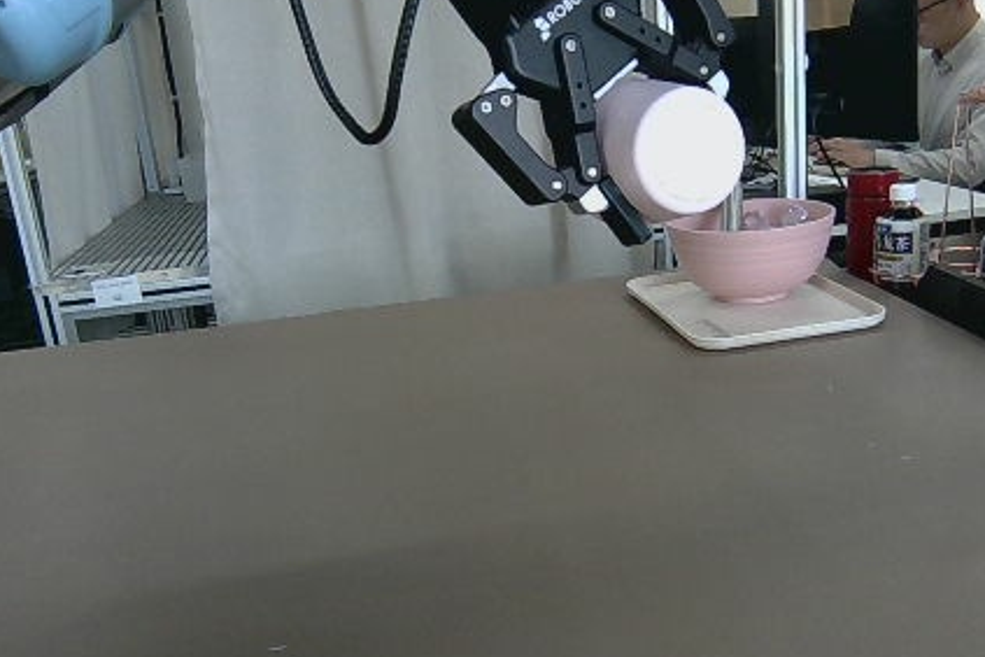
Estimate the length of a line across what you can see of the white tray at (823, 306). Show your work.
Real size ≈ 24.9 cm
Edges: (652, 310), (883, 314)
Size in pixels = √((883 - 652)² + (314 - 310)²) = 231 px
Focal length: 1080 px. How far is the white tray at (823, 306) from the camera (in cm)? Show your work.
Distance from the camera = focal length · real size / size in pixels = 1080 · 24.9 / 231 = 116.4 cm
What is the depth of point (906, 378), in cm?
98.1
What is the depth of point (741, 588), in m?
0.661
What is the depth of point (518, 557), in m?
0.723
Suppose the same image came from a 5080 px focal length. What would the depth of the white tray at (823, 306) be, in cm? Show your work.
Distance from the camera = focal length · real size / size in pixels = 5080 · 24.9 / 231 = 547.6 cm
